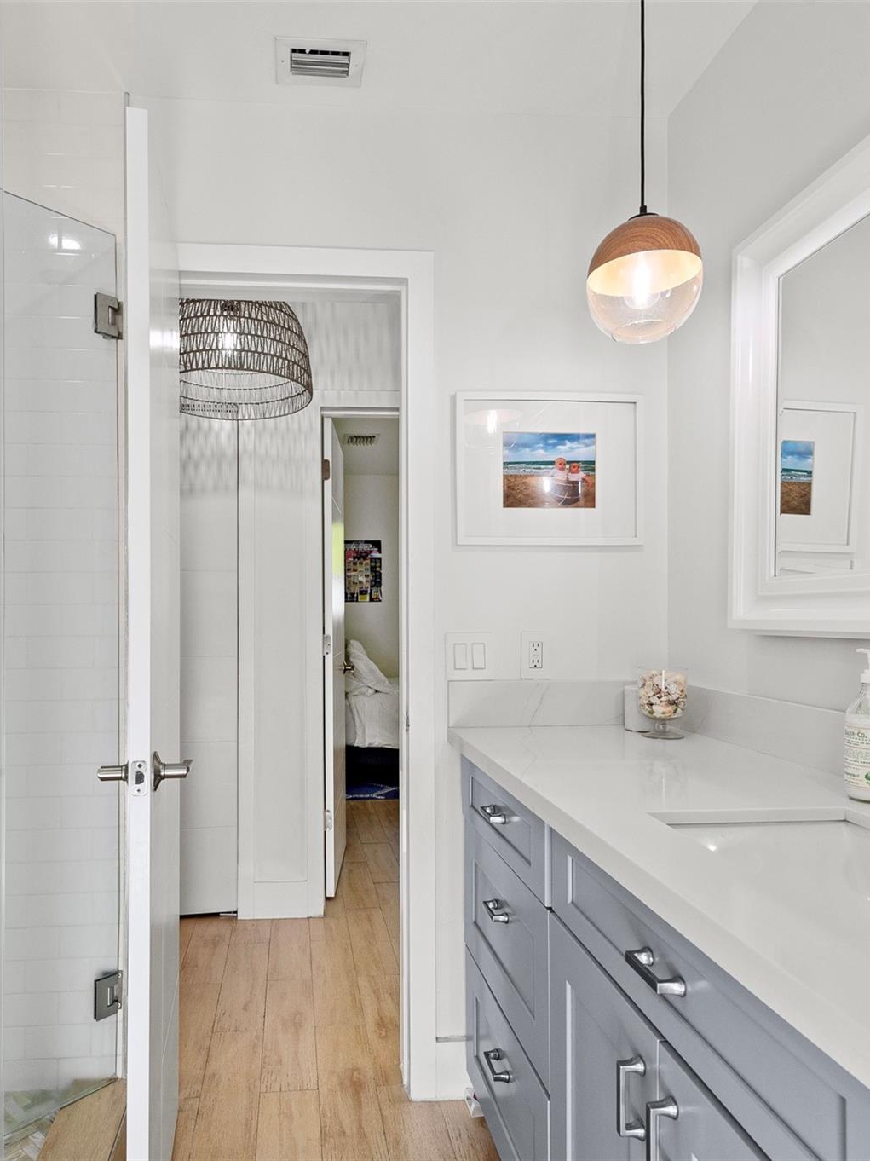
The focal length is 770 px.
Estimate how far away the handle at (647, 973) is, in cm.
87.5
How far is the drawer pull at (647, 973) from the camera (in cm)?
87.5
